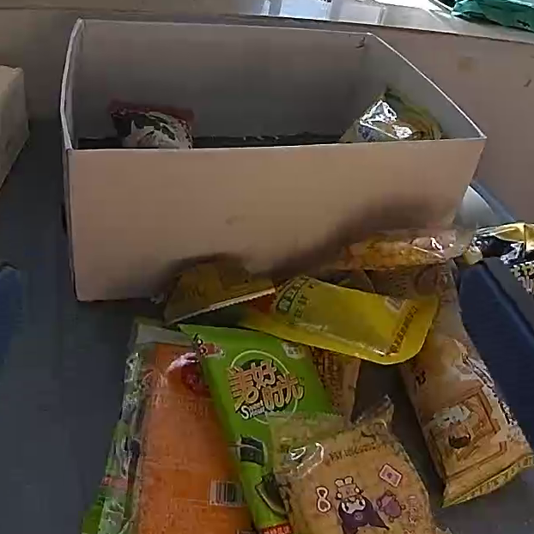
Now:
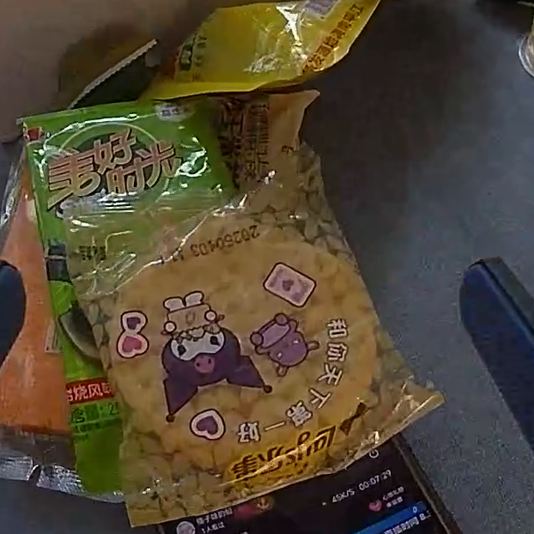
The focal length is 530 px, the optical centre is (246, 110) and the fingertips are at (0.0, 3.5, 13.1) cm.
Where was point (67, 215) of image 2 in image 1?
[246, 417]
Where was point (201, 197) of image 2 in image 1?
[325, 417]
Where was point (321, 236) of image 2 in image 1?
[400, 451]
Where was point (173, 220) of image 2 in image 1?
[312, 430]
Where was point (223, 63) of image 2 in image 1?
[323, 325]
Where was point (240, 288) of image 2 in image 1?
[368, 475]
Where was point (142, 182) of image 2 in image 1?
[282, 399]
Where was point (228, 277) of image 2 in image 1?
[361, 469]
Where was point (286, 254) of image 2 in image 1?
[387, 459]
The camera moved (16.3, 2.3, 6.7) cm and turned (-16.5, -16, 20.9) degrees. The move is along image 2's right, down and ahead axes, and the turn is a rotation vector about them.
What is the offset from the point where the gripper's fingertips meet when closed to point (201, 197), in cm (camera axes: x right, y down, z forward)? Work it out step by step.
Match in image 1: (325, 417)
Lens distortion: too large to triangulate
Estimated depth ≈ 17.2 cm
Right of the camera = (x - centre x) · depth / focal length = (201 - 246) · 17.2 / 530 = -1.5 cm
Down from the camera = (y - centre y) · depth / focal length = (197 - 110) · 17.2 / 530 = 2.8 cm
Offset = (right, down, depth) - fingertips = (-1.5, 2.8, 17.2) - (0.0, 3.5, 13.1) = (-1.5, -0.7, 4.1) cm
Between the fingers? no
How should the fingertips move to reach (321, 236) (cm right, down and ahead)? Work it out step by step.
Match in image 1: (400, 451)
Lens distortion: too large to triangulate
Estimated depth ≈ 15.0 cm
Right of the camera ≈ 2.2 cm
Down from the camera ≈ 3.7 cm
Offset = (right, down, depth) - fingertips = (2.2, 3.7, 15.0) - (0.0, 3.5, 13.1) = (2.2, 0.2, 1.9) cm
Between the fingers? no
